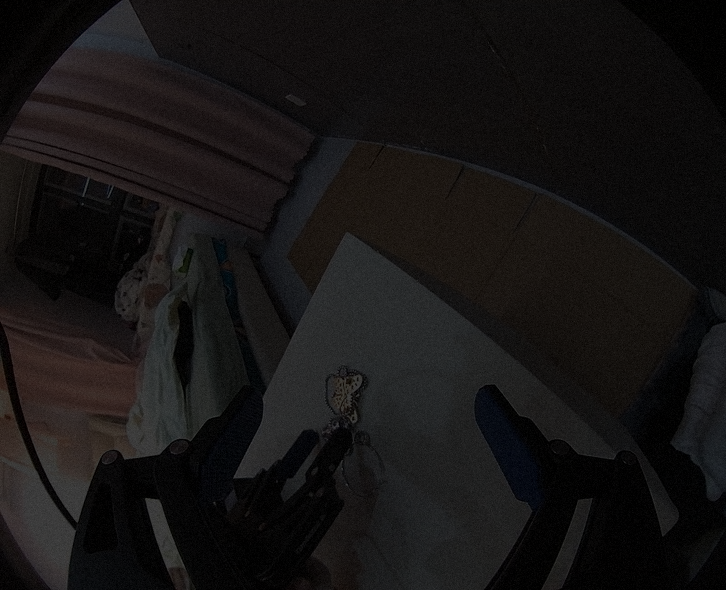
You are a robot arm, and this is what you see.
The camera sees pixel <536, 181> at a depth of 523 millimetres.
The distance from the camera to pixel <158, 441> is 902 millimetres.
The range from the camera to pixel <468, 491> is 141 millimetres.
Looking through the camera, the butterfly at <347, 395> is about 228 millimetres away.
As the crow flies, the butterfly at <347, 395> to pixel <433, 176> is 780 millimetres.
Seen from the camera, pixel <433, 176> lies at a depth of 787 millimetres.
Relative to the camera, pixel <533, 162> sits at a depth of 456 millimetres.
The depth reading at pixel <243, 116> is 1072 millimetres.
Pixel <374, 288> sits 234 millimetres from the camera.
